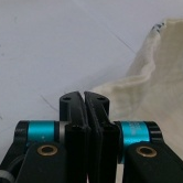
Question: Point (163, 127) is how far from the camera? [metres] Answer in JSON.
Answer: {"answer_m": 0.243}

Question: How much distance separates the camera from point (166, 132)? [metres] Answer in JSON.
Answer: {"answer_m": 0.240}

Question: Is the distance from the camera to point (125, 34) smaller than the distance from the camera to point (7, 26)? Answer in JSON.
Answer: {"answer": false}

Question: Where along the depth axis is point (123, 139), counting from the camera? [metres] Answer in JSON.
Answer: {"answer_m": 0.077}

